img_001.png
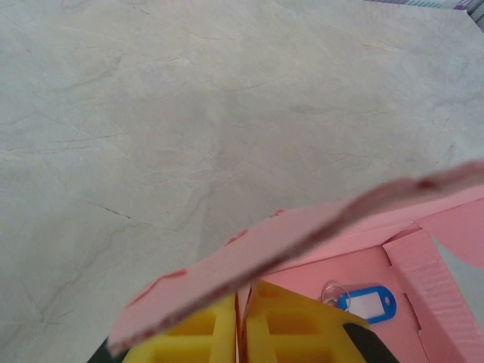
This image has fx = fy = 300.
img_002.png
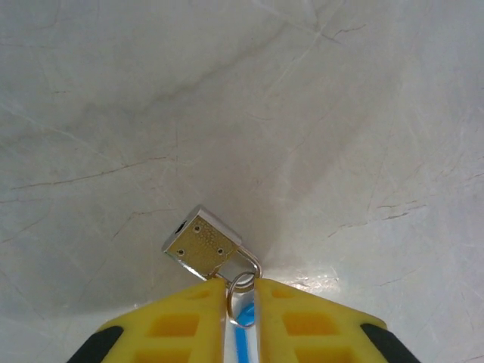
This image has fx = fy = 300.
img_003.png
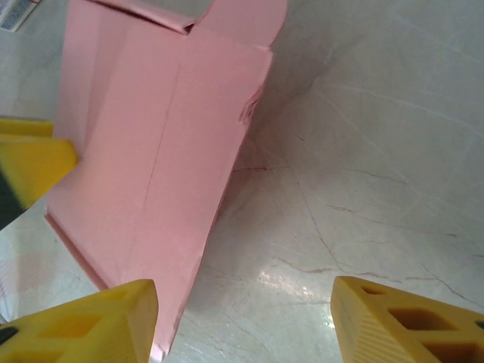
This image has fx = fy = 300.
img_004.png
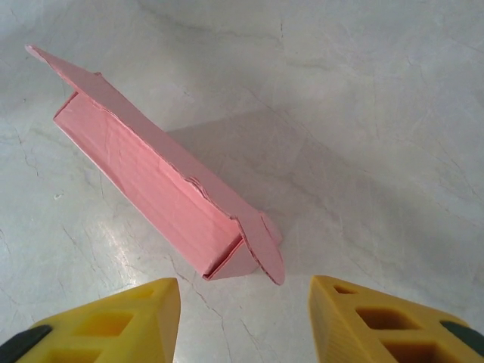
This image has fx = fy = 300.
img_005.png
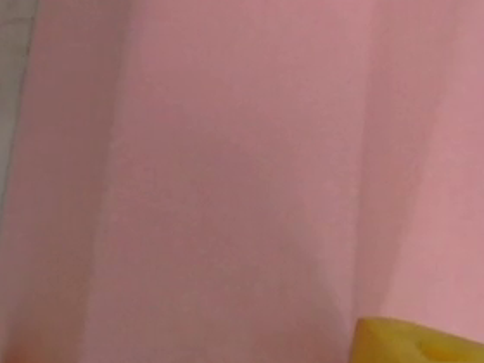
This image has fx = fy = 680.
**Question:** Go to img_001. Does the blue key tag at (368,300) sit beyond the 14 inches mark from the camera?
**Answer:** No

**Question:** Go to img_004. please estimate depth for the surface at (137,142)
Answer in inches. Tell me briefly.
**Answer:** About 6.8 inches.

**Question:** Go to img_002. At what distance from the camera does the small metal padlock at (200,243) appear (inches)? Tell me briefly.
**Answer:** Looks like 3.6 inches.

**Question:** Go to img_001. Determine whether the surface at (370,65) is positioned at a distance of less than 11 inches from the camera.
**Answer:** No

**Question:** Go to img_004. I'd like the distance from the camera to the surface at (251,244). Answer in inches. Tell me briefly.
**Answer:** Roughly 4.5 inches from the viewpoint.

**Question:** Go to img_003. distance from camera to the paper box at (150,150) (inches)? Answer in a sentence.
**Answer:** It's 5.3 inches away.

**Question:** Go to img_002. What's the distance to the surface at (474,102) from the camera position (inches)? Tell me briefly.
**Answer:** About 4.1 inches.

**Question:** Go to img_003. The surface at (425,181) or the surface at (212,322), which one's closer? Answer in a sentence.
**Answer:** The surface at (425,181) is in front.

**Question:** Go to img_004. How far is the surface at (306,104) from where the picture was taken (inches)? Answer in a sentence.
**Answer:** It's about 10.5 inches away.

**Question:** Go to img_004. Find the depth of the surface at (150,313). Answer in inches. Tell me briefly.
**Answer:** 2.7 inches or so.

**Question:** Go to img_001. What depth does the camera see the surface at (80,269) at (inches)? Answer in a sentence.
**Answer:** It's 6.7 inches away.

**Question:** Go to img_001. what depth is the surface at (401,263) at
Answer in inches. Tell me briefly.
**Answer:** Around 8.7 inches.

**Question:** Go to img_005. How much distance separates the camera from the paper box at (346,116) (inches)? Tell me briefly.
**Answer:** Roughly 3.9 inches from the viewpoint.

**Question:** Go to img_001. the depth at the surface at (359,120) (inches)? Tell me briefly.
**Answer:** About 11.7 inches.

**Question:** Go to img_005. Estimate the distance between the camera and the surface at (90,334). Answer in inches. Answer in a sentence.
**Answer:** The surface at (90,334) sits about 3.0 inches away.

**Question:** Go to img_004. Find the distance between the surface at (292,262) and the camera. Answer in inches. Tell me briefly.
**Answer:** Looks like 9.2 inches.

